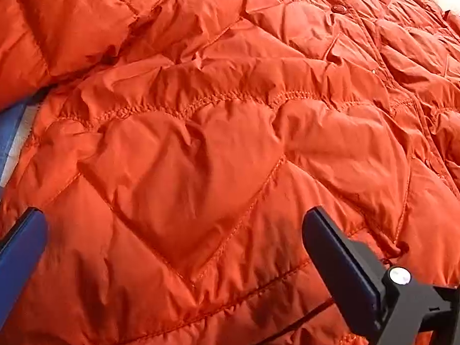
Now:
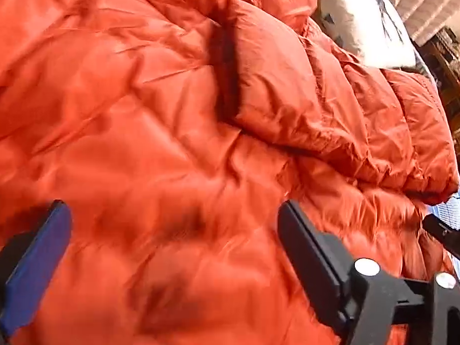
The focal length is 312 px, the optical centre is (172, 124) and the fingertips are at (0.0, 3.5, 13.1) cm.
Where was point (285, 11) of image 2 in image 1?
out of view
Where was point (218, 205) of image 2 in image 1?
[328, 73]
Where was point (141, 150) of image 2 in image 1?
[262, 44]
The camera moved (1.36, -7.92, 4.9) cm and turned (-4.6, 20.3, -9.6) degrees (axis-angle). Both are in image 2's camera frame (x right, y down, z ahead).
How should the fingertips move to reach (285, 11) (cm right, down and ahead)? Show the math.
Match in image 1: out of view, so can't triangulate
Estimated depth ≈ 29.7 cm
Right of the camera ≈ 11.9 cm
Down from the camera ≈ -12.0 cm
From the fingertips = (right, down, depth) - fingertips = (11.9, -12.0, 29.7) - (0.0, 3.5, 13.1) = (11.9, -15.5, 16.6) cm
Between the fingers? no
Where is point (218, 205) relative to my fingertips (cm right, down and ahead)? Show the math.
Match in image 1: (328, 73)
Lens distortion: noticeable, but triangulation still works here
Corrected for the turn = (328, 73) rotated by (4.6, -20.3, 9.6) degrees = (215, 69)
Disparity in y = 69 - 205 = -136 px
Pixels from centre = 69 - 124 = -55 px
Depth = (focal length × move down - pixels from centre × move ahead) / disparity = (312 × (-7.92) - (-55) × 4.9) / (-136) = (-2471.04 - (-269.5)) / (-136) = -2201.54 / (-136) = 16.2 cm
Right of the camera = (x - centre x) × depth / focal length = (218 - 172) × 16.2 / 312 = 2.4 cm
Down from the camera = (y - centre y) × depth / focal length = (205 - 124) × 16.2 / 312 = 4.2 cm
From the fingertips = (right, down, depth) - fingertips = (2.4, 4.2, 16.2) - (0.0, 3.5, 13.1) = (2.4, 0.7, 3.1) cm
Between the fingers? no
